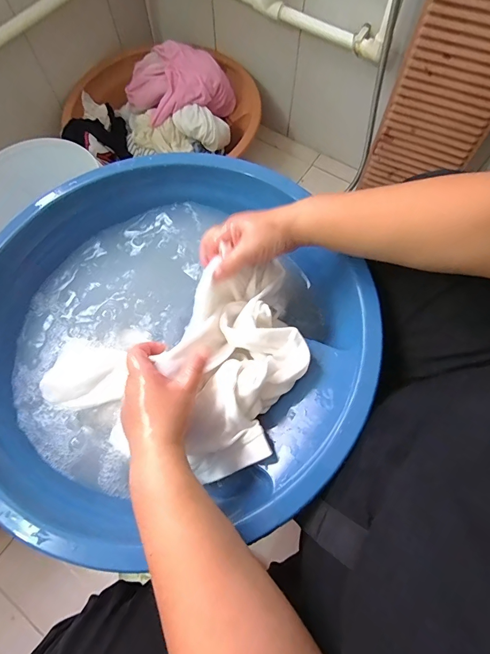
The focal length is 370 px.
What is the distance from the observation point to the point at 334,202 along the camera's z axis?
0.358 m

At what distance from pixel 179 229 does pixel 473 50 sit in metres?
0.581

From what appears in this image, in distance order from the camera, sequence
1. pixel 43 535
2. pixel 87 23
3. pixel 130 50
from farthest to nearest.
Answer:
1. pixel 130 50
2. pixel 87 23
3. pixel 43 535

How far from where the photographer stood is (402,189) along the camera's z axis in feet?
1.112

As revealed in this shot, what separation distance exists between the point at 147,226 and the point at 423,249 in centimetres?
38.4

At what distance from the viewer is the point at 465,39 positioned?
608mm

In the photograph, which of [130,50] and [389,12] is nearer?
[389,12]

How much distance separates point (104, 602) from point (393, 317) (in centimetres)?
40.3

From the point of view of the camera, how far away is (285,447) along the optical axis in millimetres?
373

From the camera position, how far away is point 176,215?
1.793 ft

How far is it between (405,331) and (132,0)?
3.782ft

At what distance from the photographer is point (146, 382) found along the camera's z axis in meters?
0.342

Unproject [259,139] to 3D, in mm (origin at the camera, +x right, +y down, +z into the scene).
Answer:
(43, -572, 1117)

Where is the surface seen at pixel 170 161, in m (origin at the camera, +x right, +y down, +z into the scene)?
(-0.103, -0.230, 0.511)

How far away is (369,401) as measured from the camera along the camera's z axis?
371 millimetres

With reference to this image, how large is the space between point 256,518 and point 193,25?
3.890 feet

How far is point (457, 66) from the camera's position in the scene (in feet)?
2.093

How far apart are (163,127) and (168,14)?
409 mm

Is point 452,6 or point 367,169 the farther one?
point 367,169

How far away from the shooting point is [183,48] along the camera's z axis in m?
0.847

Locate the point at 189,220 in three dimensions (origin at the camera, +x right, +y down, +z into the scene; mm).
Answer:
(-82, -158, 542)

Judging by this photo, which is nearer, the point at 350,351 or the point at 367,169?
the point at 350,351

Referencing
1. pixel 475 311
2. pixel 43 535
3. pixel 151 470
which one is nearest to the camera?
pixel 151 470
